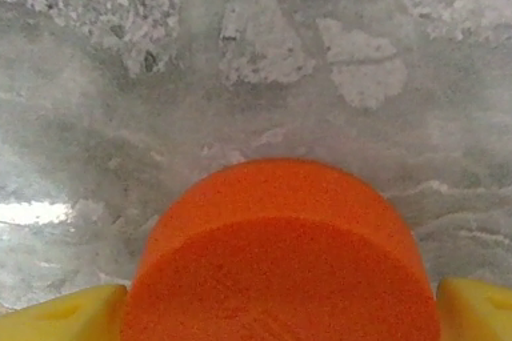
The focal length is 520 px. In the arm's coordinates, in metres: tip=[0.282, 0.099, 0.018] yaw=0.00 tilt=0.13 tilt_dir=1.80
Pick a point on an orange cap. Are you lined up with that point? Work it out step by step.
Orange cap: pixel (283, 311)
Spot straight below the gripper: (283, 306)
Gap right in the image ≈ 0.001 m
Gap up in the image ≈ 0.008 m
Image right, in the arm's axes = (cos(yaw), sin(yaw)) = (cos(0.00), sin(0.00)) = (1.000, 0.000)
Image up, in the arm's axes = (-sin(yaw), cos(yaw)) = (0.000, 1.000)
Move = gap right · image right + gap up · image up = 0.001 · (1.000, 0.000) + 0.008 · (0.000, 1.000) = (0.001, 0.008) m
Target = tip + move = (0.282, 0.099) + (0.001, 0.008) = (0.283, 0.107) m
Length of the move = √(0.001² + 0.008²) = 0.008 m
Lined up (within 0.02 m)? 0.008 < 0.02, so yes
